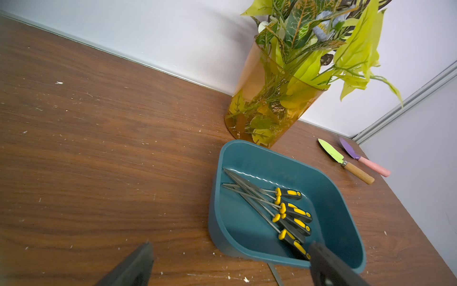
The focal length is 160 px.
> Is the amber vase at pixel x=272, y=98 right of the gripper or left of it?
right
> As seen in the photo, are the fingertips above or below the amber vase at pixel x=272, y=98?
below
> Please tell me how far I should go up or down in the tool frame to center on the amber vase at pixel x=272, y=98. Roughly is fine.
up by 4cm
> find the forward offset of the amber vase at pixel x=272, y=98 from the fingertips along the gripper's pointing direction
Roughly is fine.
26cm
